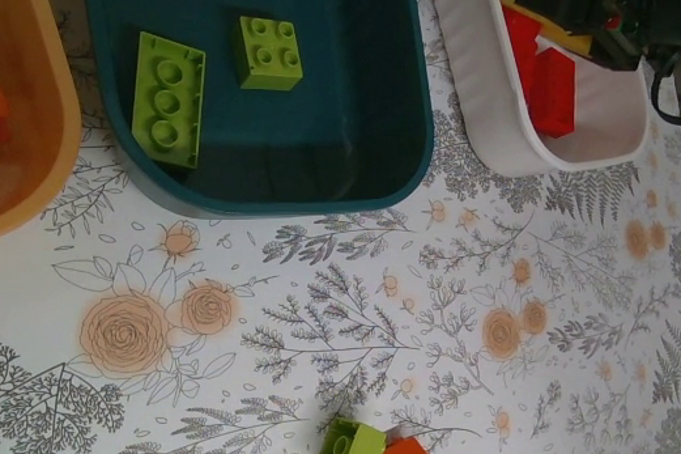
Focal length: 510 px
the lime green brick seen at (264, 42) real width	3.4 cm.
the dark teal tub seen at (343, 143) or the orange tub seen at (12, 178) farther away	The dark teal tub.
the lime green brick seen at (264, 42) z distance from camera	27.8 cm.
